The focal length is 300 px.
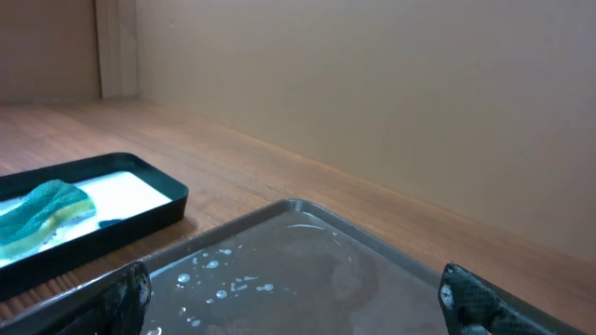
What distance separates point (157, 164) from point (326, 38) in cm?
41.7

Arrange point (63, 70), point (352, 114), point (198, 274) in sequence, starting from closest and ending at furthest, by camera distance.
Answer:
point (198, 274) → point (352, 114) → point (63, 70)

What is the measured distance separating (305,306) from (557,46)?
0.510 metres

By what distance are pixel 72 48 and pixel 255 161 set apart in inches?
24.84

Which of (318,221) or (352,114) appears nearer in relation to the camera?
(318,221)

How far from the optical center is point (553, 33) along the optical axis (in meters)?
0.438

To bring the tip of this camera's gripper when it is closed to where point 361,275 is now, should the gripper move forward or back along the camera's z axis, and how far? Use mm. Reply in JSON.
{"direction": "forward", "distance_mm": 280}

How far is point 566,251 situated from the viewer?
0.501 metres

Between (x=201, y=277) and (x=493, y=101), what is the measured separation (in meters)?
0.519

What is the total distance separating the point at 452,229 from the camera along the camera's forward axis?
1.689 ft

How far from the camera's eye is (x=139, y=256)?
1.149ft

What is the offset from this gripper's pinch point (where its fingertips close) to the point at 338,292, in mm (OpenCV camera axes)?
(50, 109, 249)

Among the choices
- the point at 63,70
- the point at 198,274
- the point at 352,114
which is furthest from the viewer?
the point at 63,70

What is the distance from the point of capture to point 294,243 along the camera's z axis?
41.2cm

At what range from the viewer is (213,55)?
790 mm

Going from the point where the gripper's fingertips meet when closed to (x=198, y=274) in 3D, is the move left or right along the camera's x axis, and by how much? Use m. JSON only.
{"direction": "left", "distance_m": 0.108}

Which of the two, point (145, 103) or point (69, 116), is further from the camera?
point (145, 103)

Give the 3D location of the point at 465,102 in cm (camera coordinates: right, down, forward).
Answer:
(29.5, -11.1, 52.1)

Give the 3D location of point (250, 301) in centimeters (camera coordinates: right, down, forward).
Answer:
(-4.6, 14.2, 31.5)

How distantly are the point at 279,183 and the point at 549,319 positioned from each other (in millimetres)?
517

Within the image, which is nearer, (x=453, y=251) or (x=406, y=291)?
(x=406, y=291)

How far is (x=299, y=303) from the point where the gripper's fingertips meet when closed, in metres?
0.253

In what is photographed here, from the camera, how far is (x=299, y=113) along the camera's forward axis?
70.2 centimetres

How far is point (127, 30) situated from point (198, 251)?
836 mm

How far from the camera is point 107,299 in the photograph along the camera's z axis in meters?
0.074

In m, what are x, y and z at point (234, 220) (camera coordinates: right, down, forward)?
(-0.084, 0.074, 0.416)

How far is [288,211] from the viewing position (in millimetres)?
482
